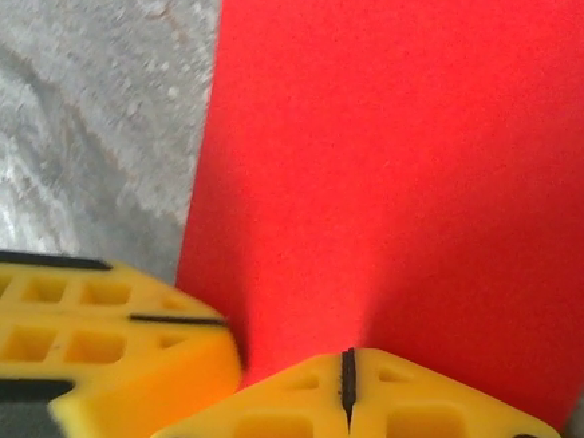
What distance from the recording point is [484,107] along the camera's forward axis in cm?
7.1

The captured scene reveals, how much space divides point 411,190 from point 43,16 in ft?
0.554

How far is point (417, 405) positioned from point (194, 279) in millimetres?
77

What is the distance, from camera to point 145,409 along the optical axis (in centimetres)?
10.5

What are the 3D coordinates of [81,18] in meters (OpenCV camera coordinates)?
(-0.067, -0.064, 0.169)

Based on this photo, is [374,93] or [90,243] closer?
[374,93]

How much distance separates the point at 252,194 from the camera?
11.5 centimetres

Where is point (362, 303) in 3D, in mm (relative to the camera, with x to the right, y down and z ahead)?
(13, 15, 94)

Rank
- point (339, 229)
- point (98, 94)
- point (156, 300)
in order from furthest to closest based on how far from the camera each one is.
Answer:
point (98, 94)
point (156, 300)
point (339, 229)

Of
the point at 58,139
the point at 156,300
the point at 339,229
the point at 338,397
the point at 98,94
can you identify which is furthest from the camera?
the point at 58,139

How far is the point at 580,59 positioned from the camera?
0.061m

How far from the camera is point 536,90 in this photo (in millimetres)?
65

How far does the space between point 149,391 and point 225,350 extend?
0.019 metres

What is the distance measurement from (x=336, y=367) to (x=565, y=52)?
57 millimetres

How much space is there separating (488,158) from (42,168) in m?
0.187

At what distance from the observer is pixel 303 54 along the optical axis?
0.097m

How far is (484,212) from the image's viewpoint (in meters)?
0.074

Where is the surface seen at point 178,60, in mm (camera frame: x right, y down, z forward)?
(-28, -40, 131)

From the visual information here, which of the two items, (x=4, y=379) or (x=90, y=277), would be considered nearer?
(x=4, y=379)

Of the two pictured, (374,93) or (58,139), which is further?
(58,139)

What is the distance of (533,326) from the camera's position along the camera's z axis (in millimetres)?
72

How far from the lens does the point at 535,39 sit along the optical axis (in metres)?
0.065

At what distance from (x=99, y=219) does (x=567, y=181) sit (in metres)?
0.149
